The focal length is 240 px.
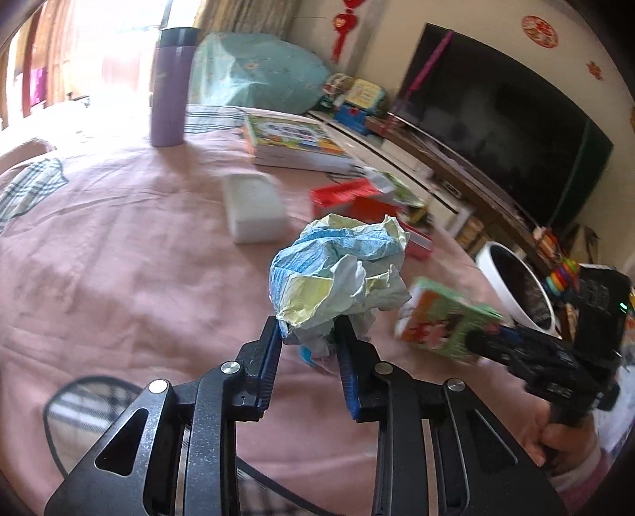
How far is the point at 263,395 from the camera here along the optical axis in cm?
7.1

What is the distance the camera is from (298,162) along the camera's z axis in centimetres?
34.0

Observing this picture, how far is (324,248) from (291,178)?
0.243m

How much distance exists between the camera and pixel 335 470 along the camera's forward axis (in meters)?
0.107

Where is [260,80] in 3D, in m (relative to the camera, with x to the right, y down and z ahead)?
(-0.279, -1.133, 1.219)

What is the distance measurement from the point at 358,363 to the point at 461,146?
1.419 m

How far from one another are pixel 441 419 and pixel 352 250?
0.248 ft

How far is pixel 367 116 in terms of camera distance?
122.4 centimetres

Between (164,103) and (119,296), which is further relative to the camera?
(164,103)

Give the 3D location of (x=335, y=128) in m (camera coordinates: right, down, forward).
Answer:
(0.187, -0.821, 1.359)

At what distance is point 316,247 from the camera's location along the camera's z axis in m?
0.104

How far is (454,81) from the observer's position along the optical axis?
2.875 feet

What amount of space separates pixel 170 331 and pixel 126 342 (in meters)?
0.034

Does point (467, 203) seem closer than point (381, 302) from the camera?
No

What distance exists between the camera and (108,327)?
126 mm

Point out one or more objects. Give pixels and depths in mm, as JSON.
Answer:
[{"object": "crumpled blue-and-yellow paper wad", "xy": [337, 273], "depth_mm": 93}, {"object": "pink-clothed worktop", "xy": [118, 254], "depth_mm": 166}]

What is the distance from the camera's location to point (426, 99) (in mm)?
1062

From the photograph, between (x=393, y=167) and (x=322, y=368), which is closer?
(x=322, y=368)
